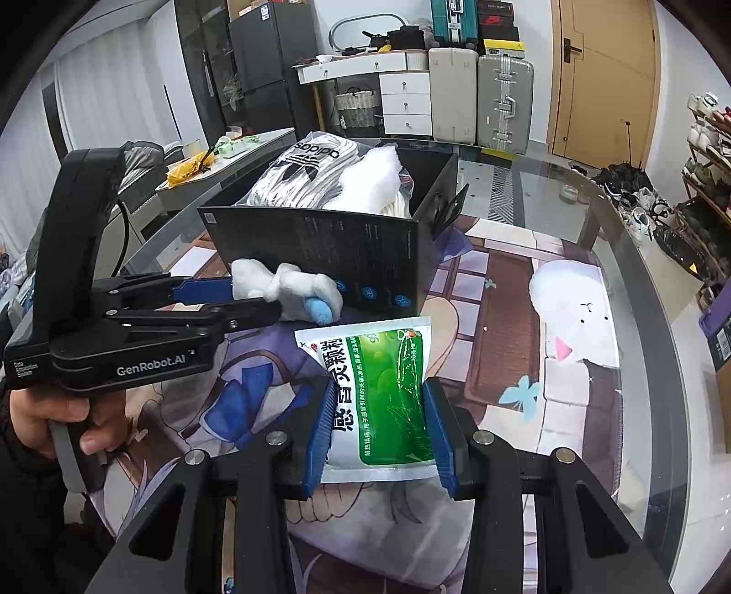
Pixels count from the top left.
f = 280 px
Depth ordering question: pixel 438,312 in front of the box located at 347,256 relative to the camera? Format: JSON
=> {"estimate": false}
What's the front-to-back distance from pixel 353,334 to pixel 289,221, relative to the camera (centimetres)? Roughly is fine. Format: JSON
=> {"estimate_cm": 2}
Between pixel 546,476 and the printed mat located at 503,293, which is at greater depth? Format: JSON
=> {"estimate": "printed mat located at 503,293"}
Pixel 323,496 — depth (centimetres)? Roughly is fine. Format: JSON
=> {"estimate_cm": 11}
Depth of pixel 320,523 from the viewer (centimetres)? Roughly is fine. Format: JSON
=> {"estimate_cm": 11}
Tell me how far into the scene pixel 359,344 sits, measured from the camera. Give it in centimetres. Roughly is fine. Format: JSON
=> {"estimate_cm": 13}
